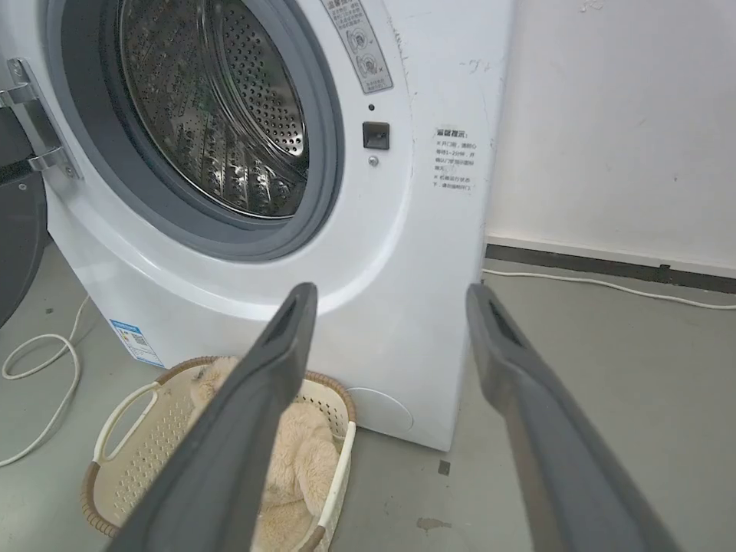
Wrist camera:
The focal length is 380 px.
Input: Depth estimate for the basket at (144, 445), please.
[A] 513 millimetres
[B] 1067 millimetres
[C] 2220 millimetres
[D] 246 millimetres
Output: [A] 513 millimetres
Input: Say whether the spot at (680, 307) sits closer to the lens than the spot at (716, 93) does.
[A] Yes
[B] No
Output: [B] No
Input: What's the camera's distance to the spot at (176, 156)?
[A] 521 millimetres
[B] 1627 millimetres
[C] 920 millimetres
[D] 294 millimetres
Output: [A] 521 millimetres
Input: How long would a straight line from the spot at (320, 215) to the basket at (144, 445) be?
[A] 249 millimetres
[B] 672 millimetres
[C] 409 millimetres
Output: [C] 409 millimetres
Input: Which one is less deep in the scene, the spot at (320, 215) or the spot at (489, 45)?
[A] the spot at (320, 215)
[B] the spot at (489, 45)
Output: [B] the spot at (489, 45)
